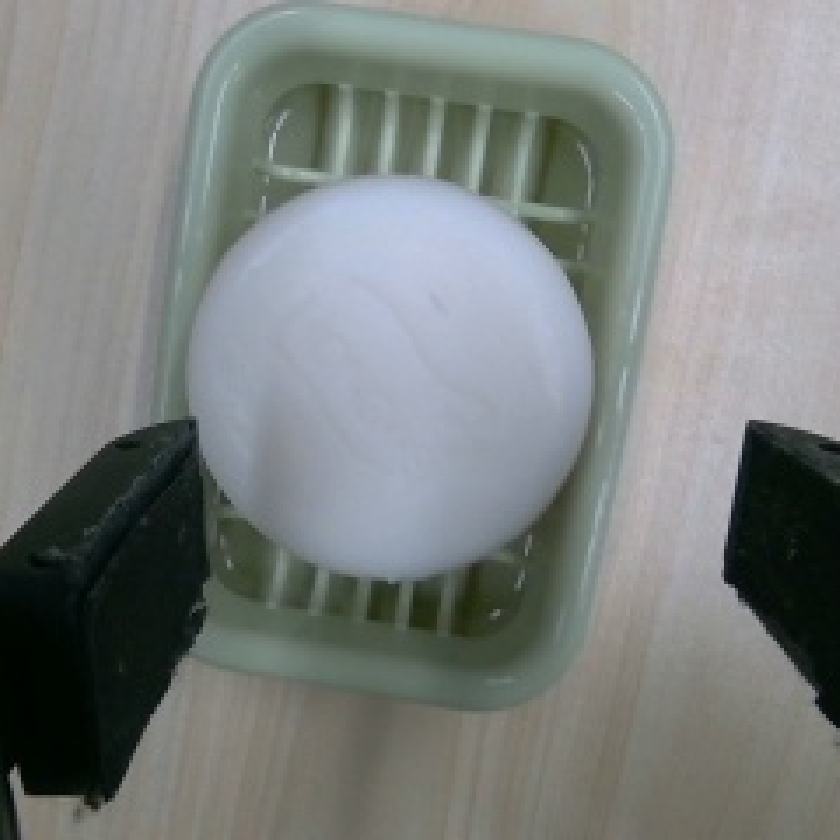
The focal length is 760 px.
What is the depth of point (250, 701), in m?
0.18
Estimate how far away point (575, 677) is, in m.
0.17
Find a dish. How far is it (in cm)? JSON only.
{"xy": [631, 225], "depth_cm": 13.1}
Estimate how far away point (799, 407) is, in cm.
16.4
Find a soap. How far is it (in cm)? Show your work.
Location: (390, 372)
Edge pixels: (187, 378), (593, 378)
Apparent size = 593 - 187 = 406 px
Actual size ≈ 6.3 cm
Distance = focal length · actual size / apparent size = 760 · 6.3 / 406 = 11.8 cm
